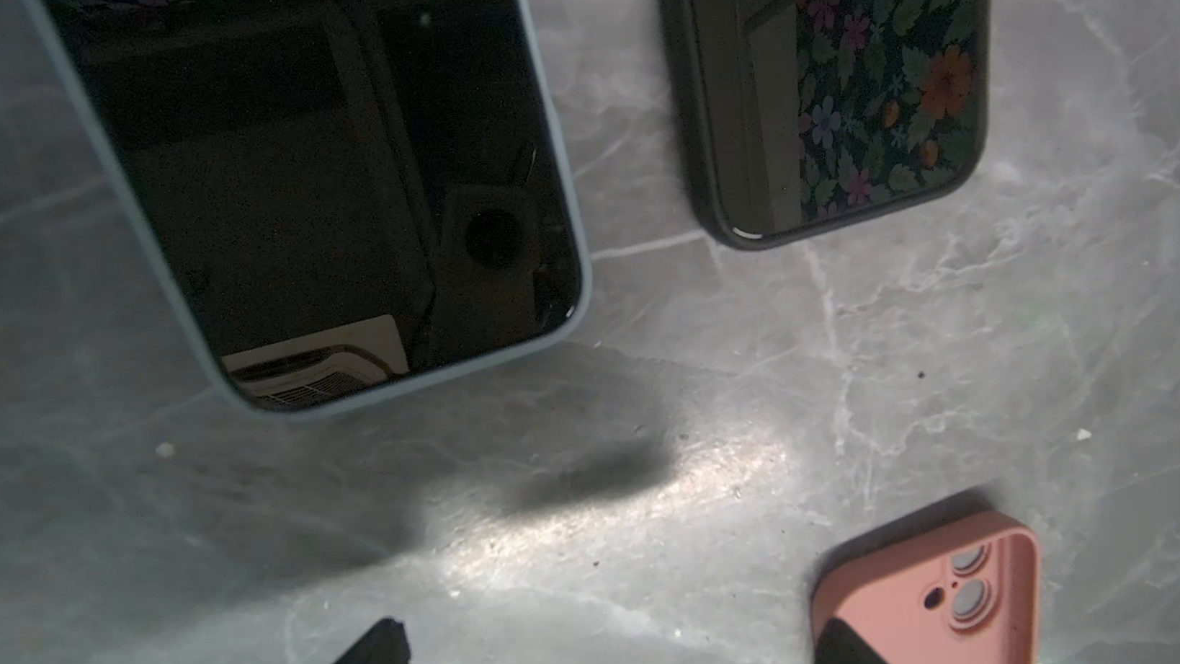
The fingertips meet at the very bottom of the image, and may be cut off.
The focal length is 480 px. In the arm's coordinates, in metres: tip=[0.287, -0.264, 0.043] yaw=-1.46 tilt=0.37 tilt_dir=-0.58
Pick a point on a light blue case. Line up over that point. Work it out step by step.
Light blue case: pixel (310, 160)
Where the gripper would land: (580, 558)
Offset right in the picture ≈ -0.050 m
Offset up in the picture ≈ 0.086 m
Picture right, in the arm's axes = (cos(yaw), sin(yaw)) = (cos(-1.46), sin(-1.46)) = (0.111, -0.994)
Picture up, in the arm's axes = (-sin(yaw), cos(yaw)) = (0.994, 0.111)
Move = offset right × picture right + offset up × picture up = -0.050 × (0.111, -0.994) + 0.086 × (0.994, 0.111) = (0.080, 0.059) m
Goal = tip + move = (0.287, -0.264) + (0.080, 0.059) = (0.367, -0.205) m
Distance to move = √(0.080² + 0.059²) = 0.099 m
Lined up before the move (within 0.02 m)? 0.099 ≥ 0.02, so no
